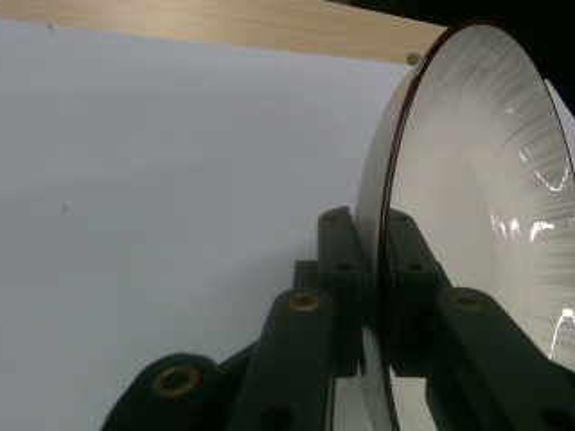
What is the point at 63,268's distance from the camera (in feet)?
0.556

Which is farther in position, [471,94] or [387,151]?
[471,94]

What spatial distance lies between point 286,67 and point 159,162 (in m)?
0.127

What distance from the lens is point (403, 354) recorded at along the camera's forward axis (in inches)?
3.03

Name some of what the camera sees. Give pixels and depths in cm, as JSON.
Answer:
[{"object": "plate", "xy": [484, 196], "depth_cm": 18.6}]

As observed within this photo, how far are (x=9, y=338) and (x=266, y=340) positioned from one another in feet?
0.440

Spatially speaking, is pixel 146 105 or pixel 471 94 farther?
pixel 146 105

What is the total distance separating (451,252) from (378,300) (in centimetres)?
10.9

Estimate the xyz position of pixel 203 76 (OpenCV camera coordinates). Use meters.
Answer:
(-0.052, -0.087, 0.248)

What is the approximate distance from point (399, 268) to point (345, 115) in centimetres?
23.0

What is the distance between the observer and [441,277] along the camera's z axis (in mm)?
75

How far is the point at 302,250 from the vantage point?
217mm

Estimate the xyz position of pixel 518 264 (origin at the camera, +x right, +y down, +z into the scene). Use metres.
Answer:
(0.120, 0.026, 0.192)

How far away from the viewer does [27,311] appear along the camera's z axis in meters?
0.157

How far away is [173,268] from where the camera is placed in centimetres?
18.7

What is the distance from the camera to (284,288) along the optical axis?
0.204m

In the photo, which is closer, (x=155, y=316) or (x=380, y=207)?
(x=380, y=207)

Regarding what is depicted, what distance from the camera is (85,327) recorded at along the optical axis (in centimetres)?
16.2
